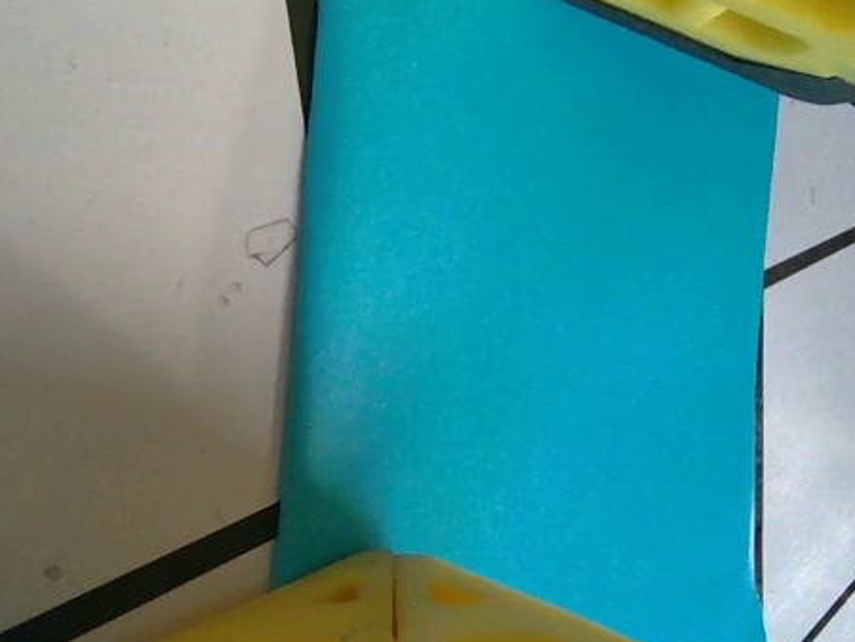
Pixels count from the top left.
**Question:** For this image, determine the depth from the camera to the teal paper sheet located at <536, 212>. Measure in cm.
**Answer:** 10.3 cm

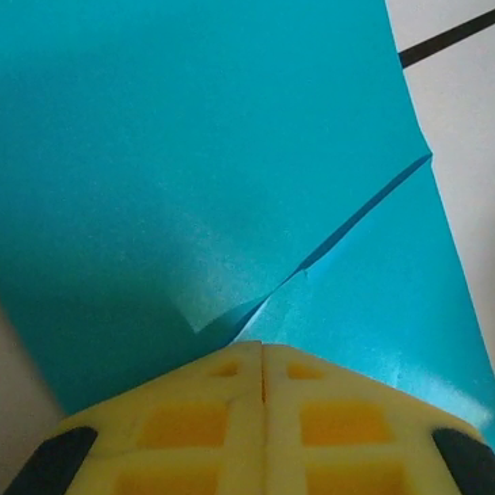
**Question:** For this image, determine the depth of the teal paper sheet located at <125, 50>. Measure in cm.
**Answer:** 8.2 cm

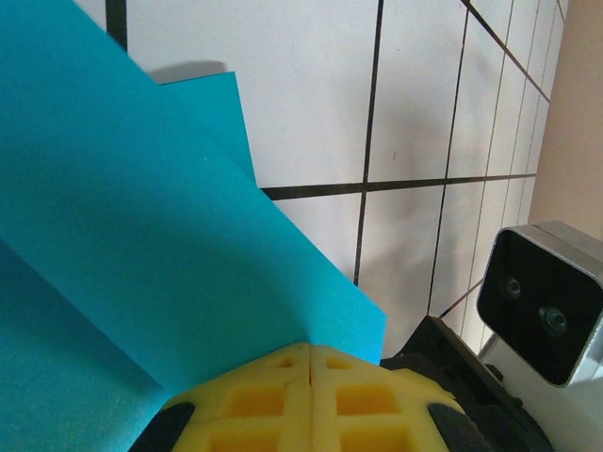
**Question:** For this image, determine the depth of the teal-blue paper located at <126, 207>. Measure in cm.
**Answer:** 6.7 cm

